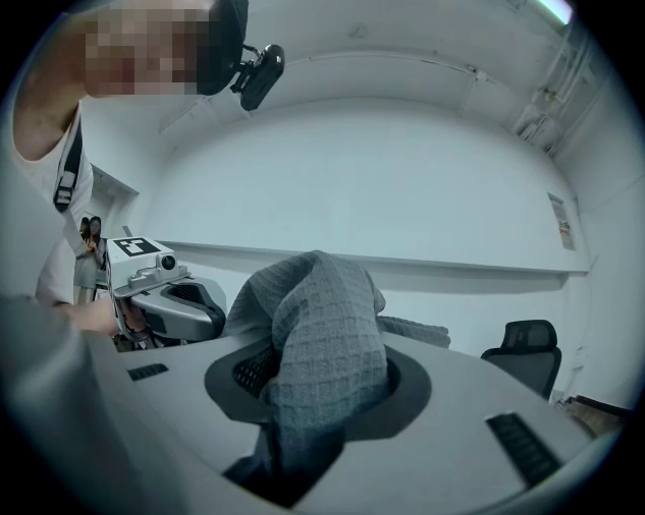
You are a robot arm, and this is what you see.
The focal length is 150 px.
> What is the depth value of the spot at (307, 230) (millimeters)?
809 millimeters.
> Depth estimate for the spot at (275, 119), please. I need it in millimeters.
1154 millimeters.
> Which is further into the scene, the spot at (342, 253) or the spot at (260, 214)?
The spot at (260, 214).
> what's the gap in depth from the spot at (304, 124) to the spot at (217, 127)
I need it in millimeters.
354 millimeters.
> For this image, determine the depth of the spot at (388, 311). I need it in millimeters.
769 millimeters.
